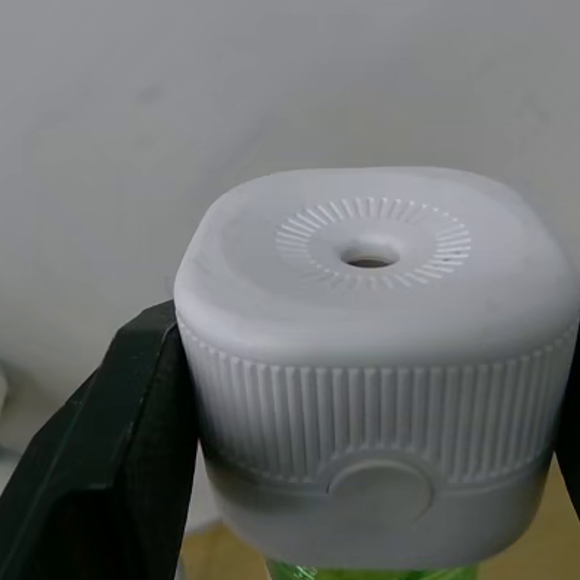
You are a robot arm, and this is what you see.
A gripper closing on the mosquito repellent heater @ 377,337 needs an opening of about 2 in.
